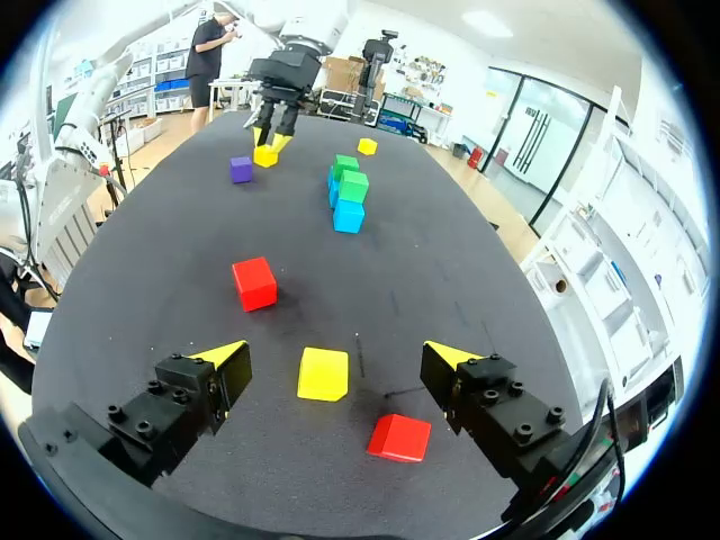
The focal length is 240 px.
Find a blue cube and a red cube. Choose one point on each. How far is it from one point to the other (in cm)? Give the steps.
Blue cube: pixel (349, 216), depth ≈ 27.7 cm
Red cube: pixel (255, 284), depth ≈ 17.5 cm
Gap across the image ≈ 10.2 cm
Depth gap = 27.7 - 17.5 = 10.2 cm
Straight-line distance = sqrt(gap across the image^2 + depth gap^2) = sqrt(10.2^2 + 10.2^2) = 14.4 cm
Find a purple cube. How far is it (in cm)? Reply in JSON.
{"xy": [241, 165], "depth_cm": 30.0}
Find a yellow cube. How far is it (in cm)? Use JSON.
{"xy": [323, 368], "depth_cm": 14.2}
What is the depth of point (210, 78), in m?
1.430
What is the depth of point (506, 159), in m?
3.124
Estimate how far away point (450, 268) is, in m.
0.295
